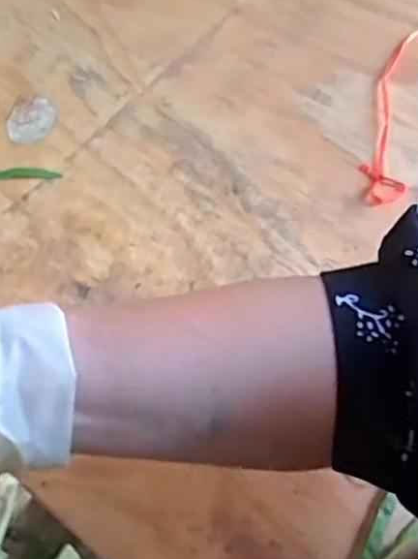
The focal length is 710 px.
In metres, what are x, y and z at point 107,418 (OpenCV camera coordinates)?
(-0.038, 0.050, 0.267)

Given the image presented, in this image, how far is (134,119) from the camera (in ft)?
1.683

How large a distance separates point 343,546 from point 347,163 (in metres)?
0.261

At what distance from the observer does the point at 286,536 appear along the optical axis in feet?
1.279

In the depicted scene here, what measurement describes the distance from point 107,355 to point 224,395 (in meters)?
0.047

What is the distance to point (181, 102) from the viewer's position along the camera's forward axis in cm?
52.8

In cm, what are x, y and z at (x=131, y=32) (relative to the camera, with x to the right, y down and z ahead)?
(-6.3, -20.4, 56.2)

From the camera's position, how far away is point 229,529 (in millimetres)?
388

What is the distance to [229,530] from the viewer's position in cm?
38.8

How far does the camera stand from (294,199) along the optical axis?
50.4 cm

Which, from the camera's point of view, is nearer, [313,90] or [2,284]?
[2,284]

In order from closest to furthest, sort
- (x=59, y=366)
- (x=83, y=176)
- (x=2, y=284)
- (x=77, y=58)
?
(x=59, y=366), (x=2, y=284), (x=83, y=176), (x=77, y=58)

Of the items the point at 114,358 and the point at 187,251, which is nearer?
the point at 114,358

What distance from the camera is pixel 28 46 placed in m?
0.535

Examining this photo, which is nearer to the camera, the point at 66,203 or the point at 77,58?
the point at 66,203

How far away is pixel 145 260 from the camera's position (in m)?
0.457

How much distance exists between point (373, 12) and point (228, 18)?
140 millimetres

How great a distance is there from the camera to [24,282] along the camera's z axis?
43.6cm

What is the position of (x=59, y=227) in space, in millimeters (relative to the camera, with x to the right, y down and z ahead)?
(-98, -34, 457)

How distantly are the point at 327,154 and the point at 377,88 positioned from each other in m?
0.090

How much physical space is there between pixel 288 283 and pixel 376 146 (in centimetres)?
26.8

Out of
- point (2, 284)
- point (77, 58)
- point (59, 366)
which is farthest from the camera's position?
point (77, 58)

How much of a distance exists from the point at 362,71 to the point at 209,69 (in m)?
0.129
